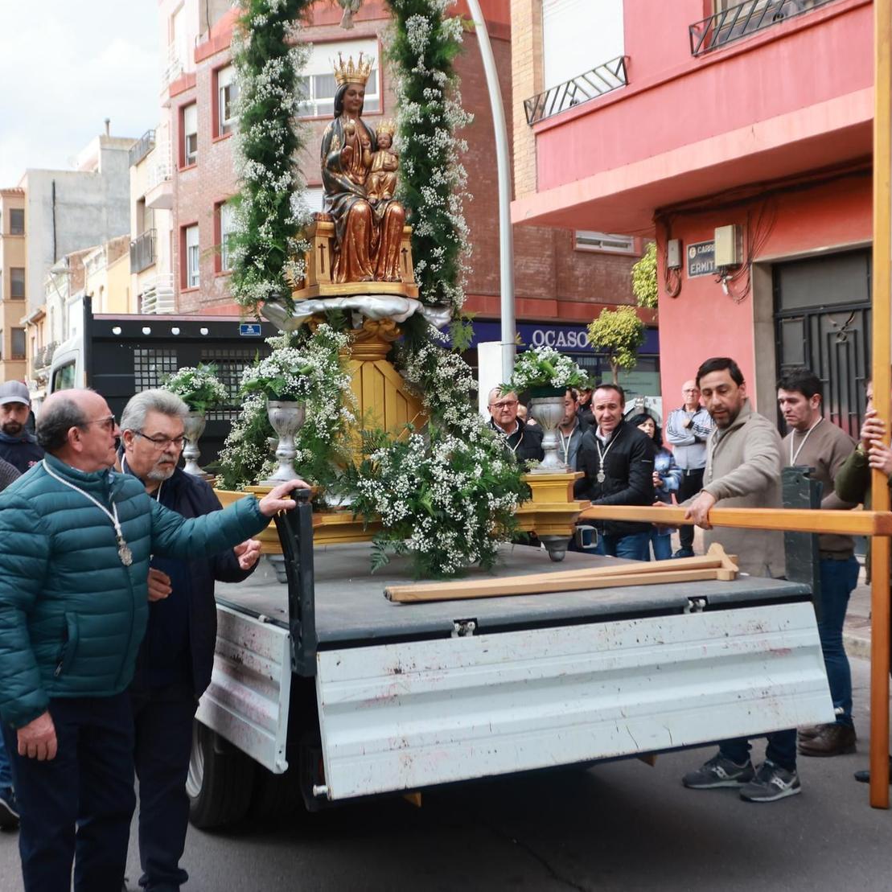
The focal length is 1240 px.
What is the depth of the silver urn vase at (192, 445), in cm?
655.1
